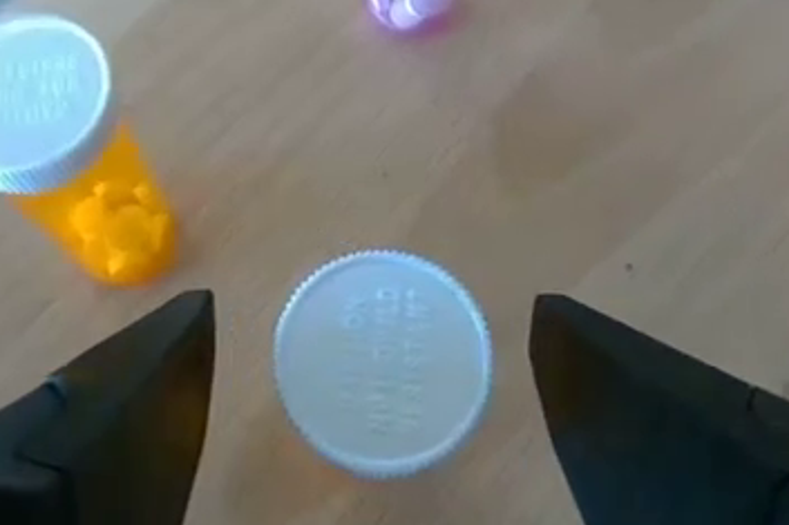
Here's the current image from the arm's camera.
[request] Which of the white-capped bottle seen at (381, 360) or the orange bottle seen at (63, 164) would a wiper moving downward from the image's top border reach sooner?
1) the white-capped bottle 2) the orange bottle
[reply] 2
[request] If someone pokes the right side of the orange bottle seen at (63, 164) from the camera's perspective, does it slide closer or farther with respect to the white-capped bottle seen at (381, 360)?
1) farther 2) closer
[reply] 1
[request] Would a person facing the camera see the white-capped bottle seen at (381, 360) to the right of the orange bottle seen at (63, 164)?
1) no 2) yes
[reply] 1
